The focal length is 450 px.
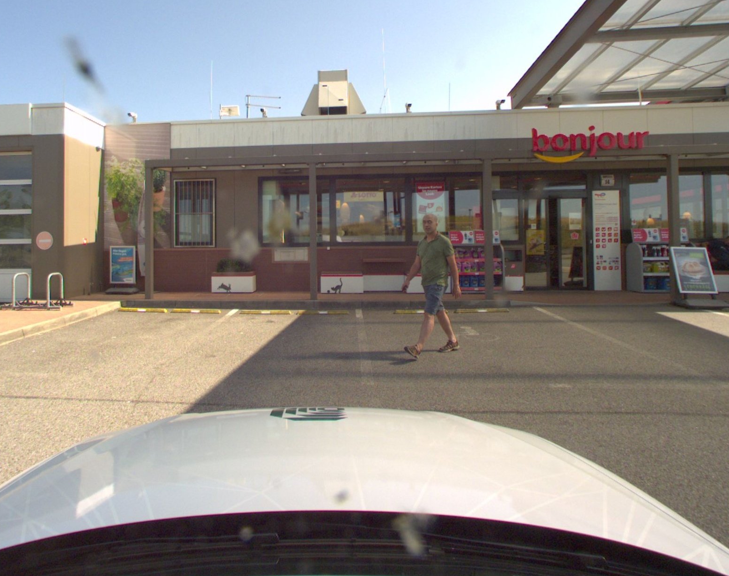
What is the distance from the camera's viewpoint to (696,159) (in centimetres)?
1159

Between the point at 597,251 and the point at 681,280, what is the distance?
209cm

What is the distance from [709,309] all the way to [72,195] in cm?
1314

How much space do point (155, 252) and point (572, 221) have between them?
34.1ft

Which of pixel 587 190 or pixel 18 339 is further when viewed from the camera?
pixel 587 190

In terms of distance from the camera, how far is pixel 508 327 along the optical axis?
25.3 ft

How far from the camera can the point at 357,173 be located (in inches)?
441

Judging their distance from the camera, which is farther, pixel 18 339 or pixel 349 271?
pixel 349 271

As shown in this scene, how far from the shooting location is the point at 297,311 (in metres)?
8.96

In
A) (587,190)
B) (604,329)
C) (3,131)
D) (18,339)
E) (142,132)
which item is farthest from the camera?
(587,190)

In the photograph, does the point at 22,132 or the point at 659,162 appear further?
the point at 659,162

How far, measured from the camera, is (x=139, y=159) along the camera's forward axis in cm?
1082

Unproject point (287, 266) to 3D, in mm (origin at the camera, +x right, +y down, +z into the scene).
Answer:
(-2006, -538, 11284)

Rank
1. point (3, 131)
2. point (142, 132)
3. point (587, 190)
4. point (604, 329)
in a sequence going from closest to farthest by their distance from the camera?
point (604, 329)
point (3, 131)
point (142, 132)
point (587, 190)

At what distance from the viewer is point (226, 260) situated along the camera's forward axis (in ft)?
35.7

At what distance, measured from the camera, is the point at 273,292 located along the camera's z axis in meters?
10.8

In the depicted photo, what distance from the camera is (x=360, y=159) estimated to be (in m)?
9.57

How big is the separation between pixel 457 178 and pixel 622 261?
14.8 feet

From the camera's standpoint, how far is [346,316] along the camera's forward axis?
860 cm

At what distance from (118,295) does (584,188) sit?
11380 millimetres

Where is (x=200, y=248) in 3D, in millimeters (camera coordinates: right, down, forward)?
(-4219, -973, 11068)

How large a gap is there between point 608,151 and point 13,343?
11.3 meters

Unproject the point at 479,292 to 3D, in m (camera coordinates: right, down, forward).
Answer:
(2.55, 0.06, 11.05)
